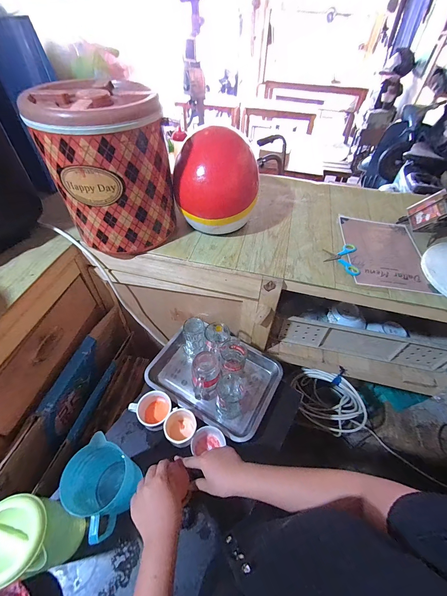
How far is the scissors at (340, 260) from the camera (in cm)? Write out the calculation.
Edges: (324, 250), (356, 250)
Real size across the line of sight ≈ 8.5 cm
Size in the image = 356 − 324 = 32 px
Focal length ≈ 260 px
Depth = focal length × real size / size in the image = 260 × 8.5 / 32 = 69.1 cm
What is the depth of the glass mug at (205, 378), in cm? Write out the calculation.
Edges: (206, 350), (206, 400)
Real size across the line of sight ≈ 13.7 cm
Size in the image = 400 − 350 = 50 px
Depth = focal length × real size / size in the image = 260 × 13.7 / 50 = 71.2 cm
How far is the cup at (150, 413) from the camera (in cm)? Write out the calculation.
Edges: (133, 402), (159, 429)
Real size across the line of sight ≈ 9.8 cm
Size in the image = √((159 − 133)² + (429 − 402)²) = 37 px
Depth = focal length × real size / size in the image = 260 × 9.8 / 37 = 68.9 cm
